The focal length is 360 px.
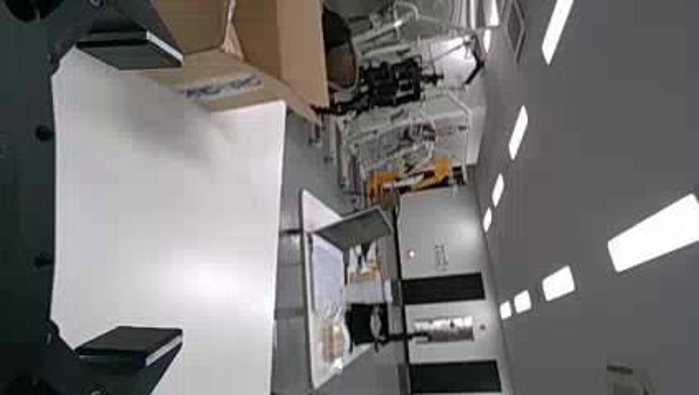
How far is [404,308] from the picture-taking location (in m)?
10.28

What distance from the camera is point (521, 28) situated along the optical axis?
4.91m

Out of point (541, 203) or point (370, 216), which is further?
point (541, 203)

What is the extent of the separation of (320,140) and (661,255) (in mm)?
3013

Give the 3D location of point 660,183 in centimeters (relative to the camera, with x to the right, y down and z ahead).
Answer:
(221.0, -9.0, 257.1)

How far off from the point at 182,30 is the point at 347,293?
1279 mm

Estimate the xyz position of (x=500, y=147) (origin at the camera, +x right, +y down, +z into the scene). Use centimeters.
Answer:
(288.1, -96.7, 708.8)

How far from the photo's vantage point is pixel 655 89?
8.256 feet

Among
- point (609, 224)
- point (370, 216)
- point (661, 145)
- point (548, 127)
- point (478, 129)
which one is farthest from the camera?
point (478, 129)

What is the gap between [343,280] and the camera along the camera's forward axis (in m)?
1.50

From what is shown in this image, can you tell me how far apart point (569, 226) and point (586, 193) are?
684 mm

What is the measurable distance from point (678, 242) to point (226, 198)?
3.00 meters

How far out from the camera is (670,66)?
234.9 centimetres

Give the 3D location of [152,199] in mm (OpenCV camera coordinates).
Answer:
(-203, 4, 357)

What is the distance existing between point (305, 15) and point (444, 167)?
6.13 metres

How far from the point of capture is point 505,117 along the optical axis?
21.010 ft

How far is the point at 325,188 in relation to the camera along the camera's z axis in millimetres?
4099

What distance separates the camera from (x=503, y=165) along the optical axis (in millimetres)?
7026

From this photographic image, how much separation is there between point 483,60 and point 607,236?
2.07 meters

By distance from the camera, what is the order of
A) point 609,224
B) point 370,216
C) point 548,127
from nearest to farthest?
point 370,216, point 609,224, point 548,127

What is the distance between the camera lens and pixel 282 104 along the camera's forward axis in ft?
2.57

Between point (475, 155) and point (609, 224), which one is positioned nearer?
point (609, 224)

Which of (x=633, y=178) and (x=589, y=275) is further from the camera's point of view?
(x=589, y=275)
